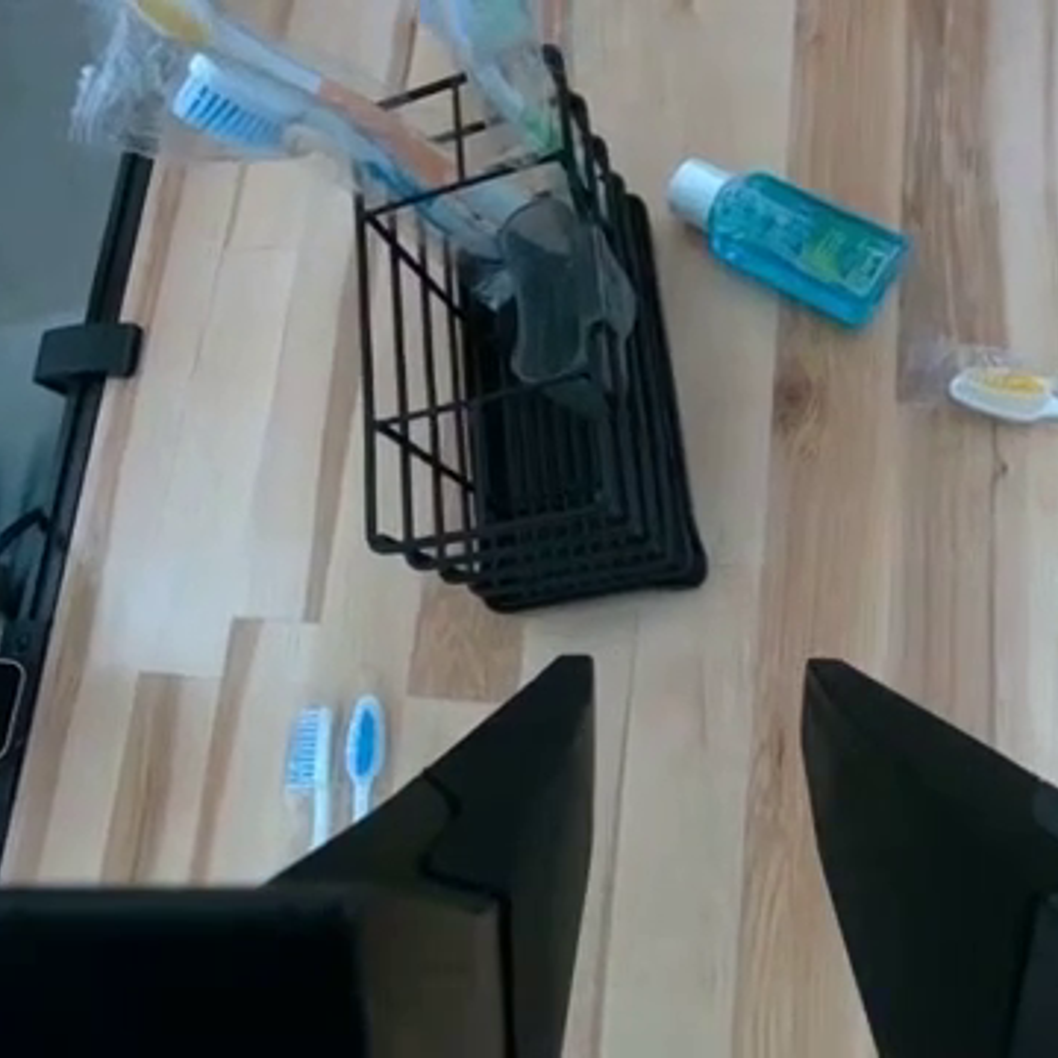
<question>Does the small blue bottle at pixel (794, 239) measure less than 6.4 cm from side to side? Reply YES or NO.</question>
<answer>YES</answer>
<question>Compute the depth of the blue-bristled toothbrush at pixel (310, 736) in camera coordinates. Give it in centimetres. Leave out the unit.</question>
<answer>36.0</answer>
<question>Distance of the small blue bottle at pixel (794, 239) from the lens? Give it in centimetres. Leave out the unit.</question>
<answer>33.9</answer>
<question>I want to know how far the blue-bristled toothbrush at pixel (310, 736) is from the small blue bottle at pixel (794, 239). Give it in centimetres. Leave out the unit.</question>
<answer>25.7</answer>
